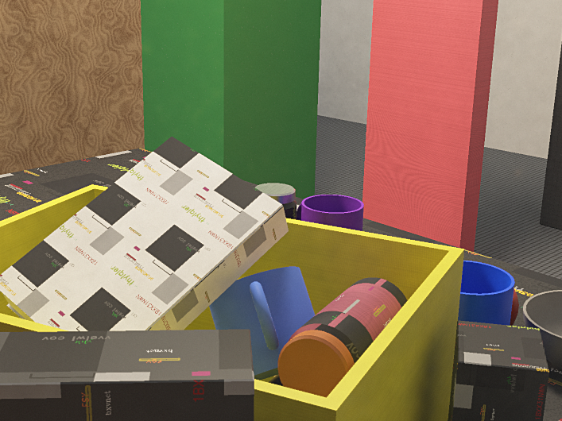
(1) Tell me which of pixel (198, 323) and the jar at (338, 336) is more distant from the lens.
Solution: Pixel (198, 323) is deeper.
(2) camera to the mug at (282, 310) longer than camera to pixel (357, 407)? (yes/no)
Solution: Yes
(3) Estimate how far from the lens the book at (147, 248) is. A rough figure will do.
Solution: About 697mm from the camera.
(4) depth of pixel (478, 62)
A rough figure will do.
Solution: The camera is 2392mm from pixel (478, 62).
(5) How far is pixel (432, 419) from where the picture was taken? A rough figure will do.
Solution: Looks like 748mm.
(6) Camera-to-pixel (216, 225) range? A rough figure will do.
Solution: The camera is 702mm from pixel (216, 225).
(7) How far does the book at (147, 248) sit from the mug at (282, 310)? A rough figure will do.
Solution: About 120mm.
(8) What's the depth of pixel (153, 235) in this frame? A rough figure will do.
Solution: Its depth is about 705mm.
